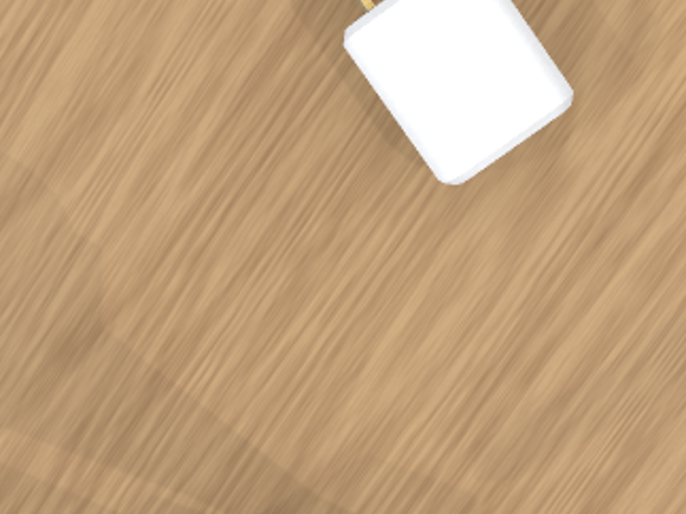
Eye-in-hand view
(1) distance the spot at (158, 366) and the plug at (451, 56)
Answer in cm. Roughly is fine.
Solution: 8 centimeters
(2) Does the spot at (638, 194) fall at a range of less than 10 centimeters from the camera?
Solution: No
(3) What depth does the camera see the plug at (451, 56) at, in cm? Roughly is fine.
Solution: 17 centimeters
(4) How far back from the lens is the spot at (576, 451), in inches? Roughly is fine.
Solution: 8 inches
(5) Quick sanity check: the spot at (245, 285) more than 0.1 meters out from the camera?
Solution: Yes
